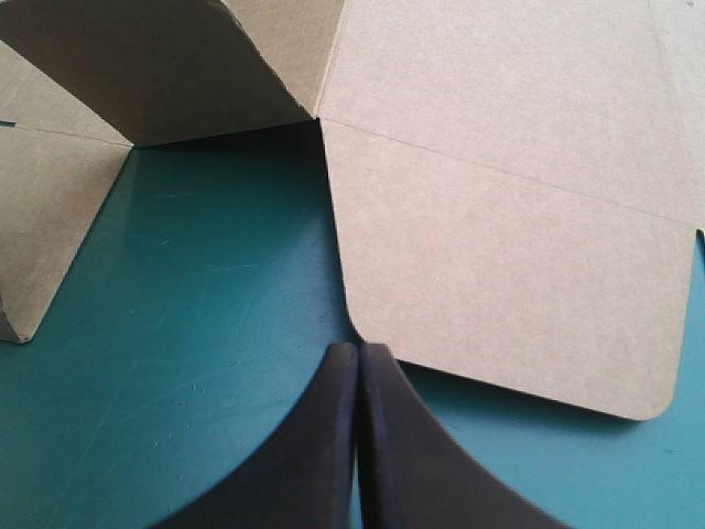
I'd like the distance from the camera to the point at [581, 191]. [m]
Somewhere near 0.26 m.
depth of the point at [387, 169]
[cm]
That's 27 cm.
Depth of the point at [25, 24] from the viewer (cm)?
19 cm or so.
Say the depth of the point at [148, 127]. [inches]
Somewhere near 10 in.
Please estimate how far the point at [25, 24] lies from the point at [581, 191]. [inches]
It's about 10 in.
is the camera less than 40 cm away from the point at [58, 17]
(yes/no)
Yes.
